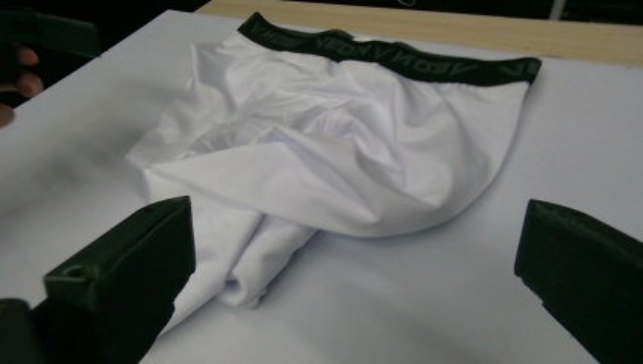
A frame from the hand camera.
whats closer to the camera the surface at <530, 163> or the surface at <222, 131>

The surface at <530, 163>

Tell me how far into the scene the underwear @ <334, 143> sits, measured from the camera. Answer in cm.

Roughly 19.3 cm

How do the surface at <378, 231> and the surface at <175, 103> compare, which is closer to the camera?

The surface at <378, 231>

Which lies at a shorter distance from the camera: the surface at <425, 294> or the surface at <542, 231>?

The surface at <542, 231>

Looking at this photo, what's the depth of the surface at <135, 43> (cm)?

Roughly 49.5 cm

